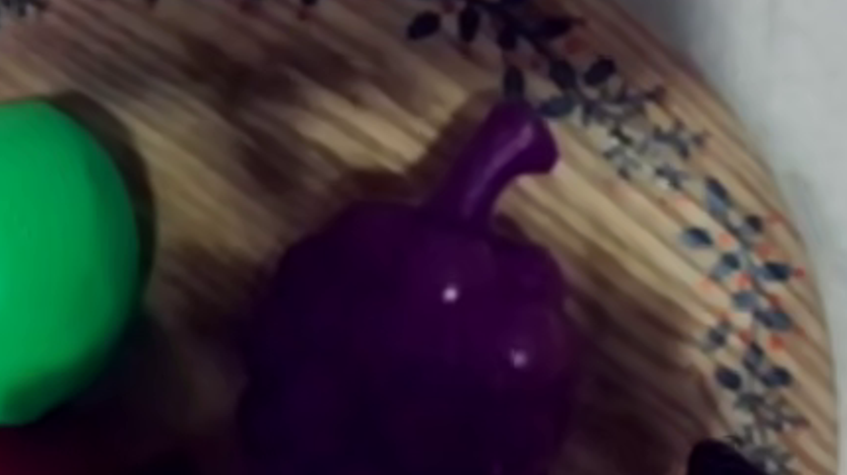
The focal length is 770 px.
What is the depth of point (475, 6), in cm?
15.0
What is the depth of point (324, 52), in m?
0.153
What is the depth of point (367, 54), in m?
0.153
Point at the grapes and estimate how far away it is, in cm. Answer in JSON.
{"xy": [410, 424], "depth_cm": 12.3}
